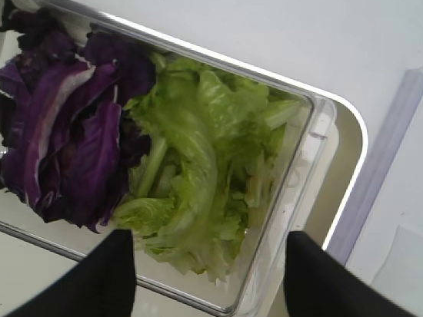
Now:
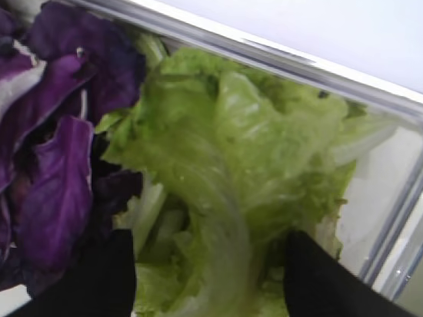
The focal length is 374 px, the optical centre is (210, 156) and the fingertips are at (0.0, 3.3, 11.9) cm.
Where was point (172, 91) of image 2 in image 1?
[173, 79]
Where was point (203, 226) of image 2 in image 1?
[189, 171]
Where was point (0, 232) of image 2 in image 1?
[52, 181]
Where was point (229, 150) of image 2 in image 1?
[205, 110]
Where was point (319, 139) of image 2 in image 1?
[253, 104]
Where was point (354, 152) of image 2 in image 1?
[278, 120]
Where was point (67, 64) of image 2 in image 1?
[106, 69]
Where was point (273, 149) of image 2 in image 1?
[228, 107]
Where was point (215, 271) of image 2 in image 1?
[197, 199]
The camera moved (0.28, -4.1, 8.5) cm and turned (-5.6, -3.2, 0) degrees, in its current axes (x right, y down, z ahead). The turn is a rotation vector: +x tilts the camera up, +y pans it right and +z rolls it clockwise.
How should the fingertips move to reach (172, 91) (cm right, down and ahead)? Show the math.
Same point in image 1: (173, 79)
Lens distortion: small
Corrected for the turn = (173, 79) rotated by (5.6, 3.2, 0) degrees = (193, 40)
Parallax in y = 40 - 91 = -51 px
Pixels from centre = 40 - 156 = -116 px
Depth = (focal length * move down - pixels from centre * move ahead) / parallax = (374 * (-4.1) - (-116) * 8.5) / (-51) = (-1533.4 - (-986)) / (-51) = -547.4 / (-51) = 10.7 cm
Right of the camera = (x - centre x) * depth / focal length = (172 - 210) * 10.7 / 374 = -1.1 cm
Down from the camera = (y - centre y) * depth / focal length = (91 - 156) * 10.7 / 374 = -1.9 cm
From the fingertips = (right, down, depth) - fingertips = (-1.1, -1.9, 10.7) - (0.0, 3.3, 11.9) = (-1.1, -5.2, -1.2) cm
Would closing now pinch that exact spot? no
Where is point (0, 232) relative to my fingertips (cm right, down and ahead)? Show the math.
Same point in image 1: (52, 181)
Lens distortion: small
Corrected for the turn = (52, 181) rotated by (5.6, 3.2, 0) degrees = (76, 144)
Parallax in y = 144 - 232 = -88 px
Pixels from centre = 144 - 156 = -12 px
Depth = (focal length * move down - pixels from centre * move ahead) / parallax = (374 * (-4.1) - (-12) * 8.5) / (-88) = (-1533.4 - (-102)) / (-88) = -1431.4 / (-88) = 16.3 cm
Right of the camera = (x - centre x) * depth / focal length = (0 - 210) * 16.3 / 374 = -9.2 cm
Down from the camera = (y - centre y) * depth / focal length = (232 - 156) * 16.3 / 374 = 3.3 cm
From the fingertips = (right, down, depth) - fingertips = (-9.2, 3.3, 16.3) - (0.0, 3.3, 11.9) = (-9.2, 0.0, 4.4) cm
Would closing now pinch that exact spot? no
